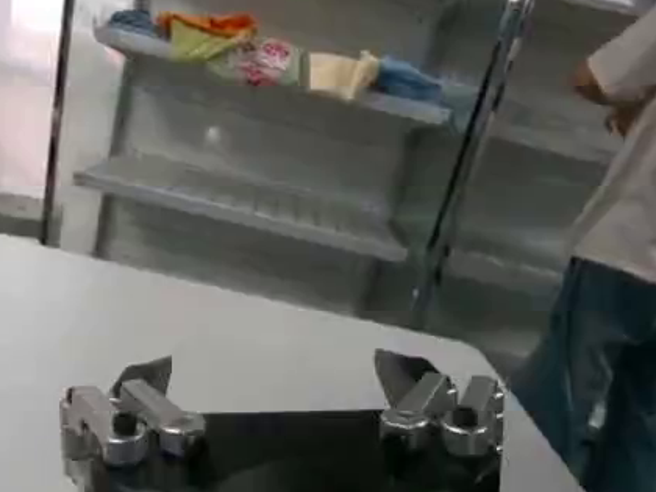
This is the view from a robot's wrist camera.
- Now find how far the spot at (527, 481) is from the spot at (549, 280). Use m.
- 0.99 m.
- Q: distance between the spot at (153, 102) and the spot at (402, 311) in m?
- 0.99 m.
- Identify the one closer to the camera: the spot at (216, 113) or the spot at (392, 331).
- The spot at (392, 331).
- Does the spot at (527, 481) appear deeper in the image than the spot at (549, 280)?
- No.
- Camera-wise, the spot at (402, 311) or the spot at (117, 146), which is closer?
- The spot at (402, 311).
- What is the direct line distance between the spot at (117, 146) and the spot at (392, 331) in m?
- 1.27 m.
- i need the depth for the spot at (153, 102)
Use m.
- 1.58 m.
